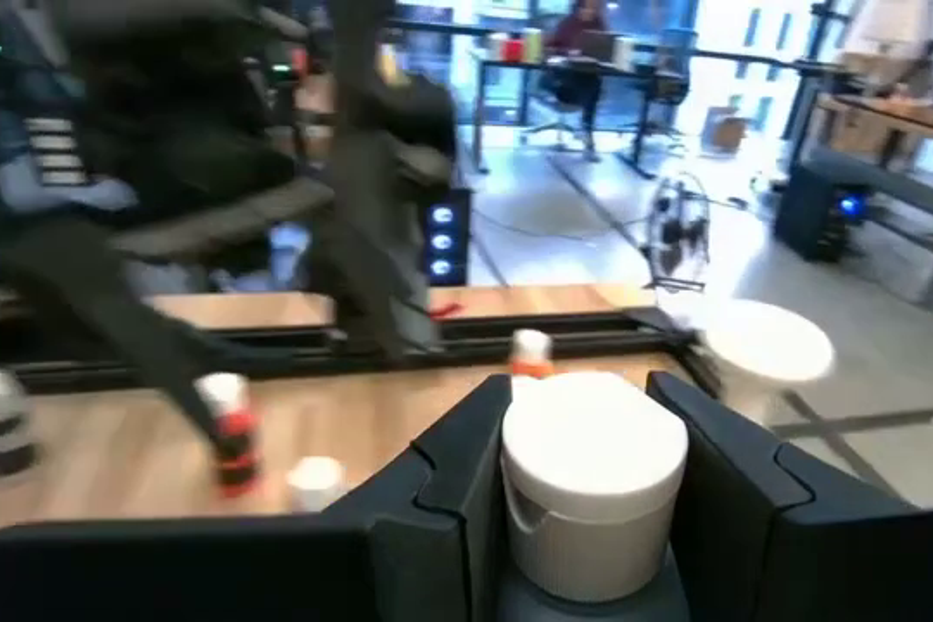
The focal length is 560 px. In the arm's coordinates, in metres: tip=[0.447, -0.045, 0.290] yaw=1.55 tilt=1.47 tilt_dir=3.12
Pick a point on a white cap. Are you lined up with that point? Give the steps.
White cap: at (593, 453)
Spot straight below the gripper: below the picture
Offset right in the picture ≈ -0.004 m
Offset up in the picture ≈ -0.030 m (measured in the arm's xy plane; from this camera angle, the point appears above the landing spot)
Picture right, in the arm's axes = (cos(yaw), sin(yaw)) = (cos(1.55), sin(1.55)) = (0.021, 1.000)
Picture up, in the arm's axes = (-sin(yaw), cos(yaw)) = (-1.000, 0.021)
Move = offset right × picture right + offset up × picture up = -0.004 × (0.021, 1.000) + (-0.030) × (-1.000, 0.021) = (0.030, -0.005) m
Target = tip + move = (0.447, -0.045) + (0.030, -0.005) = (0.477, -0.050) m
Length of the move = √(0.030² + (-0.005)²) = 0.030 m
Lined up (within 0.02 m)? 0.030 ≥ 0.02, so no
